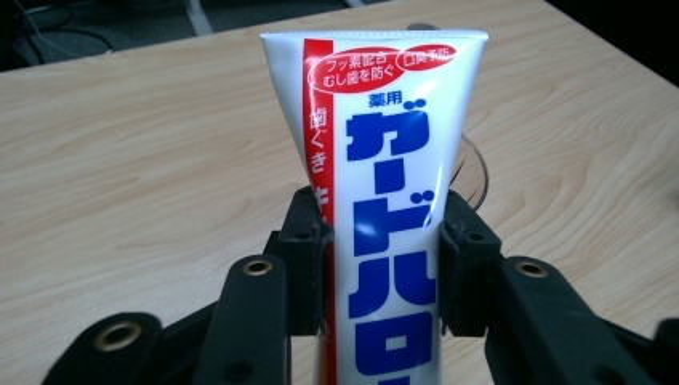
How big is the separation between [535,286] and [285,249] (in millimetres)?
50

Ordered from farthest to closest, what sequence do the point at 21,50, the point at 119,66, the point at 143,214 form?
the point at 21,50 > the point at 119,66 > the point at 143,214

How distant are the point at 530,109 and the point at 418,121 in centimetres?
37.4

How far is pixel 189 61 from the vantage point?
0.372m

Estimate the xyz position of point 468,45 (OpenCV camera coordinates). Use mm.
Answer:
(29, -33, 78)

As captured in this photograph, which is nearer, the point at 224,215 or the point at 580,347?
the point at 580,347

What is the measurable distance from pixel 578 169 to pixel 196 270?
14.27 inches

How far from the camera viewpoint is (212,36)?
1.316ft

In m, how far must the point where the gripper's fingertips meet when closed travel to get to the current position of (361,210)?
0.031

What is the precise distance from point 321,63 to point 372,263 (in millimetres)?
48

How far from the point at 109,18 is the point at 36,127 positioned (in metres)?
1.514

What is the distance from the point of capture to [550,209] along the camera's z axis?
0.312 meters

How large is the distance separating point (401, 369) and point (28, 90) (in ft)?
1.352

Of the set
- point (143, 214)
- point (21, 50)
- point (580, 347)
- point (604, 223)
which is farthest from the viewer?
point (21, 50)

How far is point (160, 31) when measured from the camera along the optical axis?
1447 mm

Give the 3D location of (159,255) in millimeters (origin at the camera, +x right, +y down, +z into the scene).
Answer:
(-130, 45, 249)

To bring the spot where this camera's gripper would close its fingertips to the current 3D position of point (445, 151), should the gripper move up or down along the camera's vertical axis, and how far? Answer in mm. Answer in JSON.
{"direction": "up", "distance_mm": 17}

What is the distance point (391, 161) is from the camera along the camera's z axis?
0.266 feet

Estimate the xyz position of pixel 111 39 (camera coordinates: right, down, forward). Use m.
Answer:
(-0.918, -0.617, 1.384)

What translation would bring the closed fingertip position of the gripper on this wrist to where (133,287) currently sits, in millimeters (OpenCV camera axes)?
(-149, 57, 121)

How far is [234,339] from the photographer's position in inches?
2.08

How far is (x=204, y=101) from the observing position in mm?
340

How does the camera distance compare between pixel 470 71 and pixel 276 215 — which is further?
pixel 276 215

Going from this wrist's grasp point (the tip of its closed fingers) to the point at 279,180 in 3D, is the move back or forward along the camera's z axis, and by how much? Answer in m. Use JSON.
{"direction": "forward", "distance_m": 0.184}

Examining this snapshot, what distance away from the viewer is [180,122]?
32.1 centimetres

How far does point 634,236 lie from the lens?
0.999 feet

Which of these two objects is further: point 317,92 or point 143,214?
point 143,214
